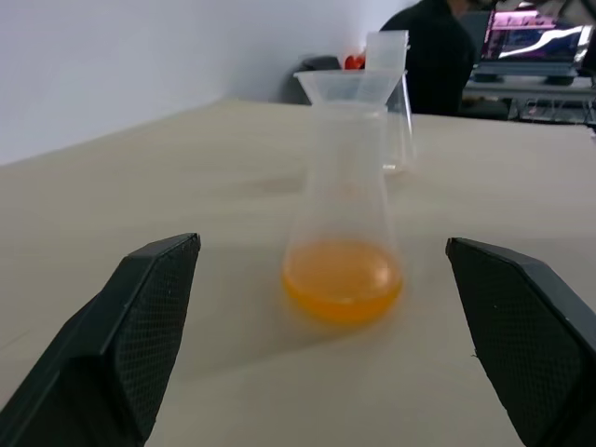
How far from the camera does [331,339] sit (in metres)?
0.222

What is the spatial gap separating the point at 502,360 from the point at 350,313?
0.531 feet

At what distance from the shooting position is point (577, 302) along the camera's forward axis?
6.4 centimetres

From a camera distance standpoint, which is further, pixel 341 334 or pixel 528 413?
pixel 341 334

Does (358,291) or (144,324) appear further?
(358,291)

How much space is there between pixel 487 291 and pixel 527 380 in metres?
0.020

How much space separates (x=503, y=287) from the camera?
0.076m

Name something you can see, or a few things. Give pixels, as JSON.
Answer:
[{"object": "bottle", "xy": [344, 186]}, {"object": "person", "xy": [433, 56]}, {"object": "monitor", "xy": [535, 42]}]

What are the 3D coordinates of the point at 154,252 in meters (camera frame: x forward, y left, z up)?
(0.077, 0.030, -0.006)

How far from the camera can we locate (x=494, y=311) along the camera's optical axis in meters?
0.079

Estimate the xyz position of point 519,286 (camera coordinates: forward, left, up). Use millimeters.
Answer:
(71, -43, -12)

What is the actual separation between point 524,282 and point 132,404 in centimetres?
7.5

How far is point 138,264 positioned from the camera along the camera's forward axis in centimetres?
7.3

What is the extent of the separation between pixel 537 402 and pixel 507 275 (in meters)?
0.024

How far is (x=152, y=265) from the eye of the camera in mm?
72

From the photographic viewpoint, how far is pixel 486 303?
0.082 m

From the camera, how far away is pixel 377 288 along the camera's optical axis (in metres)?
0.238

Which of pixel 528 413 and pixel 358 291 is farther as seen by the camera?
pixel 358 291
